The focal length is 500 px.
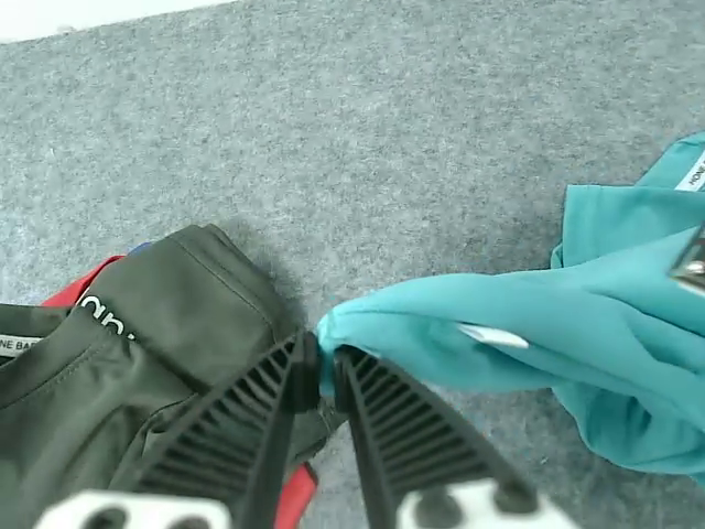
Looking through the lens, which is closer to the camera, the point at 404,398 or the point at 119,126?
the point at 404,398

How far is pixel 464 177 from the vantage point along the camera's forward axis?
299 millimetres

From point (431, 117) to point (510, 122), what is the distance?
0.152ft

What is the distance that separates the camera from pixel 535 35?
0.298 meters

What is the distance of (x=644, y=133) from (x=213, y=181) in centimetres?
25.4

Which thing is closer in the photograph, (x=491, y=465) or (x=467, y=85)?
(x=491, y=465)

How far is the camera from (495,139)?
0.298 meters

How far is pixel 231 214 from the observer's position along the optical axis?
0.999 feet

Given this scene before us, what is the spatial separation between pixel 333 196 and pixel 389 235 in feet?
0.135

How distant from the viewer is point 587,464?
0.829ft

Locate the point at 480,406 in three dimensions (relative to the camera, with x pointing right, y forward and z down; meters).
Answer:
(0.072, 0.262, 0.075)

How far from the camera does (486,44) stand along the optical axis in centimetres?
30.2

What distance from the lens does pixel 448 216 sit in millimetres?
294

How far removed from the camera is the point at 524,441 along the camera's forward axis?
257 mm

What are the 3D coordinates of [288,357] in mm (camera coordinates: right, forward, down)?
(-13, 121, 23)

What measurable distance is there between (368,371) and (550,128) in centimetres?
23.4

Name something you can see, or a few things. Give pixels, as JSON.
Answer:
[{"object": "dark olive shirt", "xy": [122, 353]}, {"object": "teal shirt", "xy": [496, 332]}]
